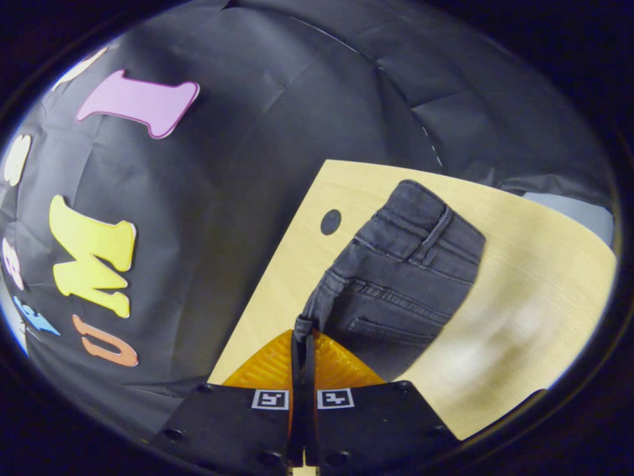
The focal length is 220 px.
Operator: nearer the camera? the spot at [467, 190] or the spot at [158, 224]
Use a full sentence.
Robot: Of the spot at [467, 190] and the spot at [158, 224], the shallower in depth is the spot at [467, 190].
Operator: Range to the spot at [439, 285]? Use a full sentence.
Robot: Along the camera's viewing axis, the spot at [439, 285] is 171mm out.
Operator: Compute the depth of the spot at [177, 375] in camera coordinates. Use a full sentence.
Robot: The distance between the lens and the spot at [177, 375] is 568mm.
